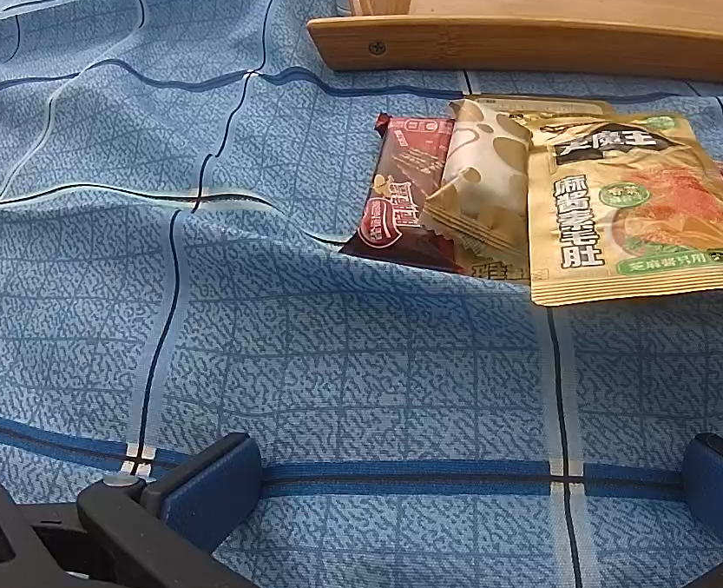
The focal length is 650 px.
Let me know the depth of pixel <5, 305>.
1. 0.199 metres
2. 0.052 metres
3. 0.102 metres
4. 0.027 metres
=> 1
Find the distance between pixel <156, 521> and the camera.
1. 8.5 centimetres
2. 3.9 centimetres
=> 1
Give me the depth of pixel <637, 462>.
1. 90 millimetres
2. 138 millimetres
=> 2
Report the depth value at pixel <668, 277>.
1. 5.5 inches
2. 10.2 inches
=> 1
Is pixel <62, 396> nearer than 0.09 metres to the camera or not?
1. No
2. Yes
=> 1
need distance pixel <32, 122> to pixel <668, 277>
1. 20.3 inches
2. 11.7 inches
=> 2
